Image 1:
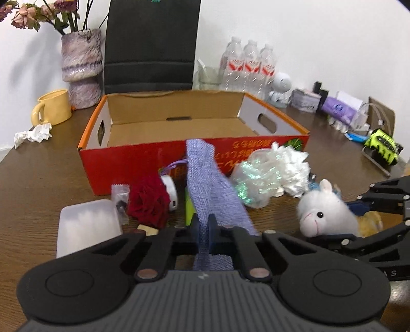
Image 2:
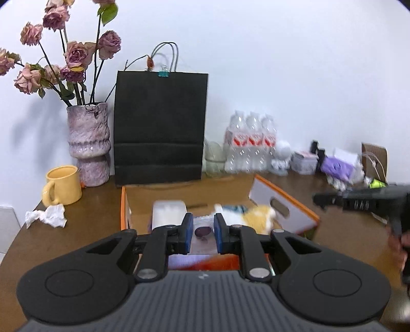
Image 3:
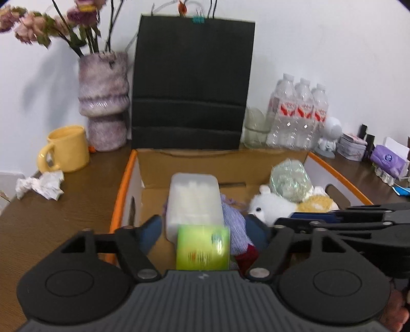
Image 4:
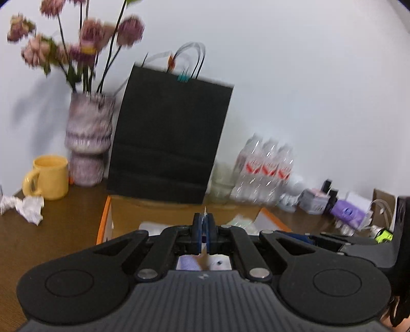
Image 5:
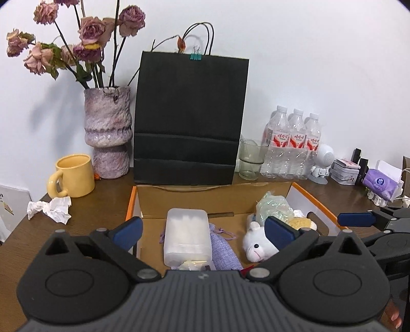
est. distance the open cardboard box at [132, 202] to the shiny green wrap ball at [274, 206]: 21.7 centimetres
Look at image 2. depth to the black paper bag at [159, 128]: 49.8 centimetres
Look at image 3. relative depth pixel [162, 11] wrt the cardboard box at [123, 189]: 15.4 centimetres
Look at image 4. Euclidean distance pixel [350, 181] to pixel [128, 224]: 100.6 centimetres
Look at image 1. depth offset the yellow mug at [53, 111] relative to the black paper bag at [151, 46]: -6.2 centimetres
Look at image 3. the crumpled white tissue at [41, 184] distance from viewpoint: 25.8 centimetres
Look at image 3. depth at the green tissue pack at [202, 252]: 13.7 centimetres
